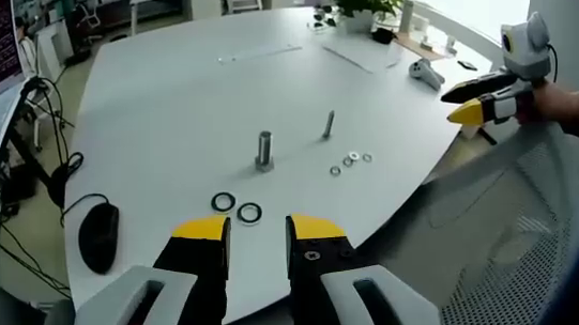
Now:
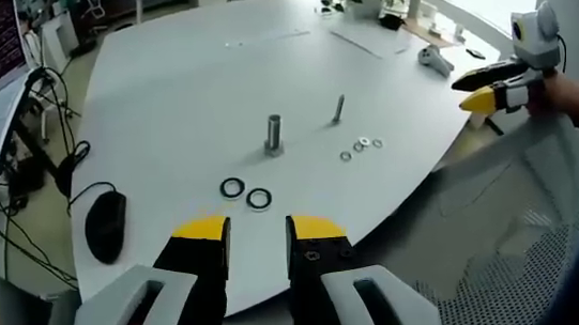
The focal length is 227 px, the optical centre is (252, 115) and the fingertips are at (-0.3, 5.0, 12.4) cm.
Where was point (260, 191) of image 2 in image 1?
[250, 206]
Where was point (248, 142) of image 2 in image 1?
[240, 156]
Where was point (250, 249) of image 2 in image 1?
[243, 261]
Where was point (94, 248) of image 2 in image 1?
[87, 258]
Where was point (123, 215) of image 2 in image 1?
[116, 227]
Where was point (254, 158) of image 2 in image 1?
[245, 173]
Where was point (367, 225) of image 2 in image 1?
[361, 236]
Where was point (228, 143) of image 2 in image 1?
[219, 158]
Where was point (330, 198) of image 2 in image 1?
[320, 211]
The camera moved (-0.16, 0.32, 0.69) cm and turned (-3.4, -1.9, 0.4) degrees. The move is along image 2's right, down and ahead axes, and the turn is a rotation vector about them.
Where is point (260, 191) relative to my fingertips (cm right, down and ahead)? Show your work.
Match in image 1: (250, 206)
Lens distortion: small
With the camera's turn undone = (250, 206) rotated by (3.4, 1.9, -0.4) degrees = (258, 191)
Parallax in x = 258 - 260 = -2 px, too small to triangulate
Depth by eye ≈ 31.0 cm
Right of the camera ≈ 1.1 cm
Down from the camera ≈ 10.8 cm
Offset = (right, down, depth) - fingertips = (1.1, 10.8, 31.0) - (-0.3, 5.0, 12.4) = (1.4, 5.8, 18.6) cm
Between the fingers? no
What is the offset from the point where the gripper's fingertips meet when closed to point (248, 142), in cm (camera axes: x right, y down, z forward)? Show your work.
Match in image 1: (240, 156)
Lens distortion: small
With the camera's turn undone = (240, 156) rotated by (3.4, 1.9, -0.4) degrees = (248, 142)
Parallax in x = 248 - 248 = 0 px, too small to triangulate
Depth by eye ≈ 38.1 cm
Right of the camera = (x - centre x) · depth / focal length = (248 - 252) · 38.1 / 227 = -0.7 cm
Down from the camera = (y - centre y) · depth / focal length = (142 - 115) · 38.1 / 227 = 4.5 cm
Offset = (right, down, depth) - fingertips = (-0.7, 4.5, 38.1) - (-0.3, 5.0, 12.4) = (-0.4, -0.5, 25.7) cm
Between the fingers? no
